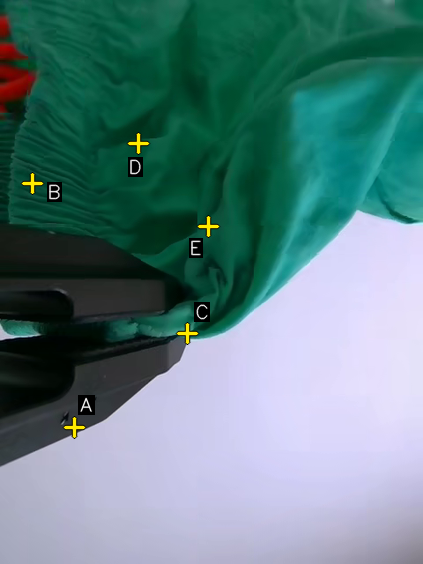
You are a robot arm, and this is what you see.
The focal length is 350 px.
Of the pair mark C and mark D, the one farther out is mark D.
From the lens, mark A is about 6 centimeters away.
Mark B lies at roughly 9 centimeters from the camera.
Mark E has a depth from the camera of 9 centimeters.
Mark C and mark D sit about 6 centimeters from each other.
